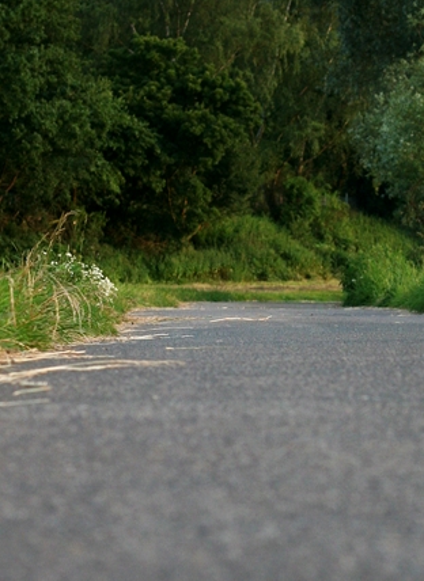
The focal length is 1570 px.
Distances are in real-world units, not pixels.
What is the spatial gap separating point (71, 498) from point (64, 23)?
124 ft

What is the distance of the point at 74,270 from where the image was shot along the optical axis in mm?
10758

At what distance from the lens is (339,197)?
5755 cm

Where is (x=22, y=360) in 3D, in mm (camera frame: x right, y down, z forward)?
(-644, 238, 5415)

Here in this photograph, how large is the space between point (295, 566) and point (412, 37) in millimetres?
26837

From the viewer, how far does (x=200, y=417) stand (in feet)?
11.4

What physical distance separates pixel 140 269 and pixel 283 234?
9239mm

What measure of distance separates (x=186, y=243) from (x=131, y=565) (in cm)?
4651

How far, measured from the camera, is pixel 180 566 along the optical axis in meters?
2.08

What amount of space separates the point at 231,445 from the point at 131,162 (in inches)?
1703

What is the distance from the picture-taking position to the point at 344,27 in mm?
29997

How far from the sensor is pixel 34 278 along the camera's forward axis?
8466 mm

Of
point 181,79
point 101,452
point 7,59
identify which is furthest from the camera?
point 181,79

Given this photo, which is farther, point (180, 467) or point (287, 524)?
point (180, 467)

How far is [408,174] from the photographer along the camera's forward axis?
2132cm

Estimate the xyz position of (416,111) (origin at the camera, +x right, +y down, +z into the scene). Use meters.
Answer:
(2.74, -2.40, 20.95)

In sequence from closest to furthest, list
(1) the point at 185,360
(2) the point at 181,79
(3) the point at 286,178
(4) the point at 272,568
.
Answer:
(4) the point at 272,568 → (1) the point at 185,360 → (2) the point at 181,79 → (3) the point at 286,178

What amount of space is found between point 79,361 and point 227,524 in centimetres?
298

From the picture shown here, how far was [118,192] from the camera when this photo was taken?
143 feet

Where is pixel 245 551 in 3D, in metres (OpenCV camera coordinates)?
(0.05, 0.36, 2.15)

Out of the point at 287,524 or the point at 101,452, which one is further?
the point at 101,452

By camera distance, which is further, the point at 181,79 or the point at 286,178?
the point at 286,178

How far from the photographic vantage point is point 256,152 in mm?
51152
